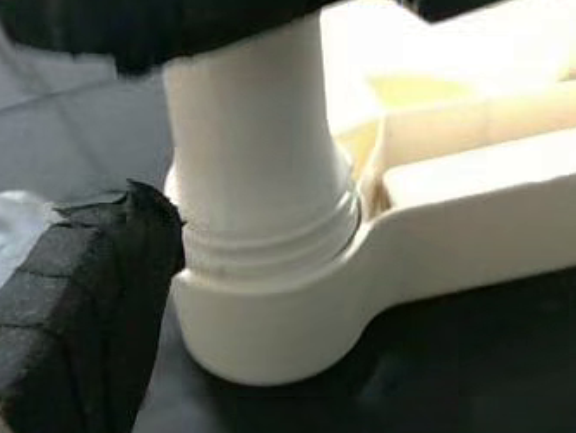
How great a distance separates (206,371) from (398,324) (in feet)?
0.167

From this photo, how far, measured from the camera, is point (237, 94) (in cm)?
14.8

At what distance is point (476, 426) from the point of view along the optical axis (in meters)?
0.163

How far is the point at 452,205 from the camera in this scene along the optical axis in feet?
0.585

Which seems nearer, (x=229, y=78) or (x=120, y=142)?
(x=229, y=78)

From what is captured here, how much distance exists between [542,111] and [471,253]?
0.057 meters

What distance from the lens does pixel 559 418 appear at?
163 mm

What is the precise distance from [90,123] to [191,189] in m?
0.146

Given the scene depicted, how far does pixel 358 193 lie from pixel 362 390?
0.050 m

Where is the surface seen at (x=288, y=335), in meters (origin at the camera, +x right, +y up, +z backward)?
(0.000, -0.028, -0.173)

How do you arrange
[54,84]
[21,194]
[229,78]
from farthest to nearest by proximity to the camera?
1. [54,84]
2. [21,194]
3. [229,78]

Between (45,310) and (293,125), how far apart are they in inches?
3.67

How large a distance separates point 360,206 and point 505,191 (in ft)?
0.124

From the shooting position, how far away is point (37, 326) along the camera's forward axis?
0.070m

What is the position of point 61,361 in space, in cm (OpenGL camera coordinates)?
(-2.1, -1.3, -7.1)

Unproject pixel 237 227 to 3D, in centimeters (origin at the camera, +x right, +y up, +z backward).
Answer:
(-1.2, -0.2, -16.5)

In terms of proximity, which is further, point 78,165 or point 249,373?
point 78,165

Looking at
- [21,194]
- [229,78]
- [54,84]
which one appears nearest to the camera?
[229,78]

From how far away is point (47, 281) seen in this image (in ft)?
0.247

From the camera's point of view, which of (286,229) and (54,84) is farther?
(54,84)

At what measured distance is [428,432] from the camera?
0.162m

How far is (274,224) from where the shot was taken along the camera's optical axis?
16.5 centimetres

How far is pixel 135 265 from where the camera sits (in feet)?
0.283
